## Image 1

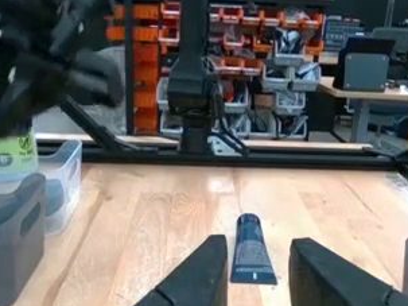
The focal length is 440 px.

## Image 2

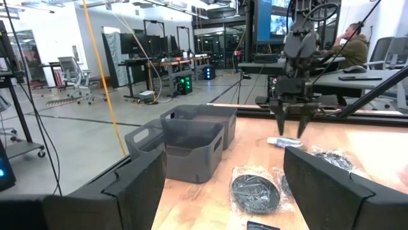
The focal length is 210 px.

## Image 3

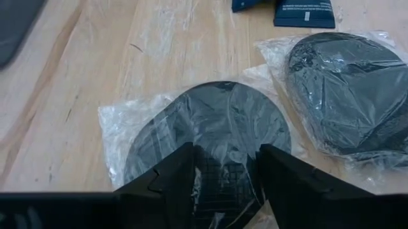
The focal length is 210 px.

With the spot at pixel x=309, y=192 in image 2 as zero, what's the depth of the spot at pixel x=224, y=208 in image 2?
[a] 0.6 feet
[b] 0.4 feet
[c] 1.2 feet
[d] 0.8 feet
d
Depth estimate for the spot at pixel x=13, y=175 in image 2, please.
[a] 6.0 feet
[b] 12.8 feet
a
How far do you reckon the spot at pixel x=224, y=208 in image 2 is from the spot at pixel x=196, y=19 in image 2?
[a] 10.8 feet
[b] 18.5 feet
b
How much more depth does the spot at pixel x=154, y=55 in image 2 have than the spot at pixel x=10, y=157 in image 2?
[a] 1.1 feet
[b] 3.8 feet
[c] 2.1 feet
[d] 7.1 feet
d
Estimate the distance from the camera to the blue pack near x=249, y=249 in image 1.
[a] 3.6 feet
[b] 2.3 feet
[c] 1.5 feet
c
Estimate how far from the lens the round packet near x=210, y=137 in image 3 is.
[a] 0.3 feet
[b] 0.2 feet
a
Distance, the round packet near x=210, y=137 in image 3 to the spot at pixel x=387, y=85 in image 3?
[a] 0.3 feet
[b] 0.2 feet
a
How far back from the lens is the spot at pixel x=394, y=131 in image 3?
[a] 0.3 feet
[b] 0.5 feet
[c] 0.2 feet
a
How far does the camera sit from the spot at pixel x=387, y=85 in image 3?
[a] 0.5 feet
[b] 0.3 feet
b
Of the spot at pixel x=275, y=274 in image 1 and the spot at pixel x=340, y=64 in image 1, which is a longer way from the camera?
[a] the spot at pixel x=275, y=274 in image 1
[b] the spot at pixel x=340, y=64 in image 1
b
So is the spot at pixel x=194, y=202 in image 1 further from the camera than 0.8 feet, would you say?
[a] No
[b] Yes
b
